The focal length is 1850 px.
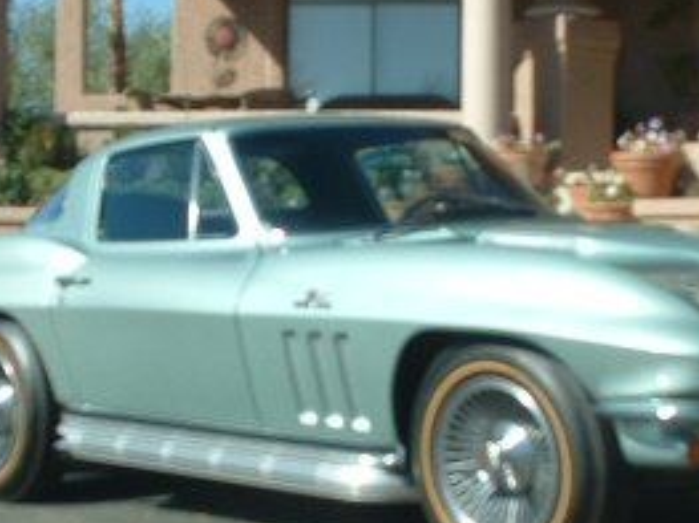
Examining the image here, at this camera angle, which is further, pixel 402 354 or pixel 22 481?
pixel 22 481

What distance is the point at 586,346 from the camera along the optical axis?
4991 mm

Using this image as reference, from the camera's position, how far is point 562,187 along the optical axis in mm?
15814

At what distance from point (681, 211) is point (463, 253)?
8970 millimetres

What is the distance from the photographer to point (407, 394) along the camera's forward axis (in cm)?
565

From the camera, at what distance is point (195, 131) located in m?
6.77

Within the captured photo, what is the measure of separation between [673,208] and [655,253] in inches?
353

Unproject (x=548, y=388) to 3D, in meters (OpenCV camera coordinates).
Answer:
(0.55, 0.35, 5.07)

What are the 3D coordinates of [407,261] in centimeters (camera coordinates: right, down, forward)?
(18, 0, 559)

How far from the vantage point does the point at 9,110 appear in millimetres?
18880

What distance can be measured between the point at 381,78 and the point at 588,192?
25.1 feet

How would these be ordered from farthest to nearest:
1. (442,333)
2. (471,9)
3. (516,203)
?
(471,9)
(516,203)
(442,333)

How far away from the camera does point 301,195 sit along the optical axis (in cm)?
644

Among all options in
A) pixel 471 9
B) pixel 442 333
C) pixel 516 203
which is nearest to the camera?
pixel 442 333

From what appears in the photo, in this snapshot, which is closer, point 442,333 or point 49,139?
point 442,333

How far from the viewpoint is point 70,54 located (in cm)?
2292

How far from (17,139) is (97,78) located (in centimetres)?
1577

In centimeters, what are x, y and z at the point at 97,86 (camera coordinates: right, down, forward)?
(-425, -295, 3129)

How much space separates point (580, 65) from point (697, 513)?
487 inches

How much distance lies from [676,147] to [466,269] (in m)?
10.4

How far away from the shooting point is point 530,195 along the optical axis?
6.80 metres

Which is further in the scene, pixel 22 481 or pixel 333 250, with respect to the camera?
pixel 22 481

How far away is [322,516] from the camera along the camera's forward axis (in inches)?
265
